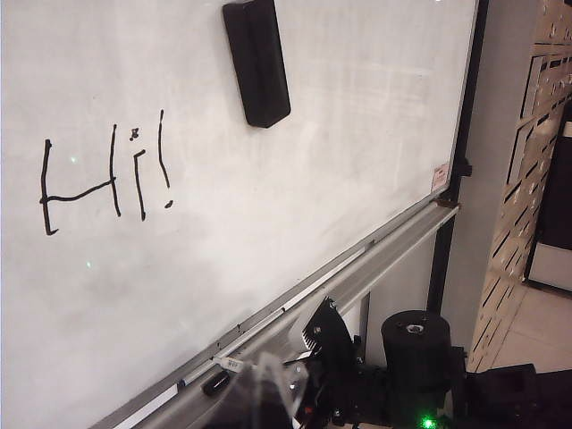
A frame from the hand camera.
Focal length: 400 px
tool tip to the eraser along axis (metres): 0.366
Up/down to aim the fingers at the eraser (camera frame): up
